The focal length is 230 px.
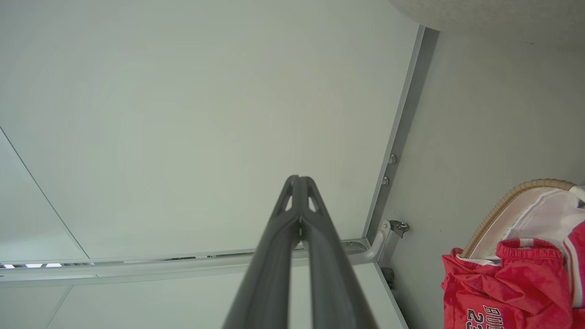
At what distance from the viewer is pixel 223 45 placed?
544mm

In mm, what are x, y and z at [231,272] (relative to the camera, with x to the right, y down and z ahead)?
(-218, 390, 803)

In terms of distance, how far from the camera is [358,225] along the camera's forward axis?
911mm

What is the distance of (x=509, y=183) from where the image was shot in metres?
0.420

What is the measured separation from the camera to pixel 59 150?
1.948 feet

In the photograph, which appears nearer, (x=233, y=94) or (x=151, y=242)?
(x=233, y=94)

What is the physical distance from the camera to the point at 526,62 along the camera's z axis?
379 millimetres

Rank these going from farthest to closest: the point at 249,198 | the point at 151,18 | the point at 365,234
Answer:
the point at 365,234
the point at 249,198
the point at 151,18

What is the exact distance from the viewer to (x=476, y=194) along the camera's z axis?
495 millimetres

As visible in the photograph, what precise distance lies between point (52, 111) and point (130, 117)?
0.194 m

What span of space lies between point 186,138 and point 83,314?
64.6 cm

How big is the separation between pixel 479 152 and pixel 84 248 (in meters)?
1.307

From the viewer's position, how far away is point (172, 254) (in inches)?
34.28

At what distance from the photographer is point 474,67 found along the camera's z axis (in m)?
0.489

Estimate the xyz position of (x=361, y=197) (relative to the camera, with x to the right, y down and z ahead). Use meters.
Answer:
(0.255, 0.124, 0.832)

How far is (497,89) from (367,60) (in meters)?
0.289

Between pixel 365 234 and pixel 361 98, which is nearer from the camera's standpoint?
pixel 361 98

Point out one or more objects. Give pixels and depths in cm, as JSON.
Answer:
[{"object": "clothing", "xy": [512, 283], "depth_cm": 30.1}]
